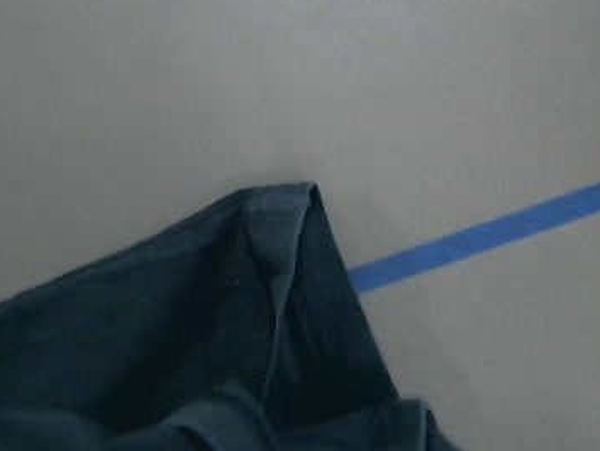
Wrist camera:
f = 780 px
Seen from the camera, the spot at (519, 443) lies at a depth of 28cm.
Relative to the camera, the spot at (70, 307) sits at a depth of 28cm.
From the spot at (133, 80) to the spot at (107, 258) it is 7cm.
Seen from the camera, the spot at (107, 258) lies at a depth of 28cm.
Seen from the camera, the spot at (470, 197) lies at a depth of 29cm.
